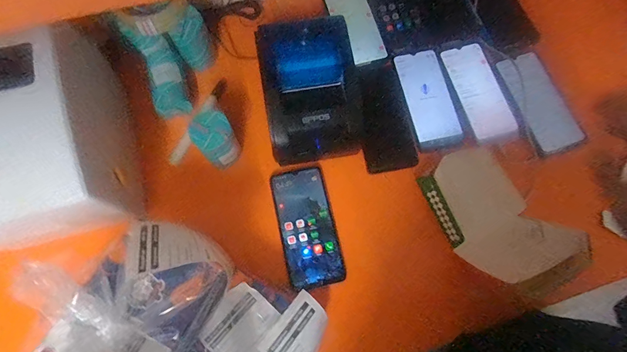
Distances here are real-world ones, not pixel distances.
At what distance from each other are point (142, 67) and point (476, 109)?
0.476 m

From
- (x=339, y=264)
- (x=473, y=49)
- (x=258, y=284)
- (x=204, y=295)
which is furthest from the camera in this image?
(x=473, y=49)

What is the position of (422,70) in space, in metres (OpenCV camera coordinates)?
(0.165, -0.159, 0.497)

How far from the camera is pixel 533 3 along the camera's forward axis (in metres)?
0.617

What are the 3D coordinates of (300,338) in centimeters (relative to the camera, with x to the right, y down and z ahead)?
(-1.4, 17.6, 35.5)

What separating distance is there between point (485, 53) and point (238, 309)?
505 millimetres

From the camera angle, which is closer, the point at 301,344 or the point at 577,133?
the point at 301,344

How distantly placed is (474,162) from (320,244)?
236mm

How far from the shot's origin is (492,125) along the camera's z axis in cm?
46.3

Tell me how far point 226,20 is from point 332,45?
0.204m

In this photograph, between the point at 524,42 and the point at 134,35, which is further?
the point at 524,42

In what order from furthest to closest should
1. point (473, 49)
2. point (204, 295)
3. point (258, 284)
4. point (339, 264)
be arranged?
1. point (473, 49)
2. point (339, 264)
3. point (258, 284)
4. point (204, 295)

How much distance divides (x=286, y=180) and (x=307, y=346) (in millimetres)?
208

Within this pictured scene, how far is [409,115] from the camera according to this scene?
0.488 meters

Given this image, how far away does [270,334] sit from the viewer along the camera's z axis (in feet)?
1.152

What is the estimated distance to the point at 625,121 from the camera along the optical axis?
0.570m

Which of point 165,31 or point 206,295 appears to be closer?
point 206,295

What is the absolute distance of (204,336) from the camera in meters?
0.331

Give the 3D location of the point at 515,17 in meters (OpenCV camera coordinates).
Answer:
(0.303, -0.238, 0.493)

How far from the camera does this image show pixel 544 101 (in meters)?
0.447

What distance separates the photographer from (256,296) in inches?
14.63

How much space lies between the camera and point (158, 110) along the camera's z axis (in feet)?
1.490

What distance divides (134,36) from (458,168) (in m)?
0.474
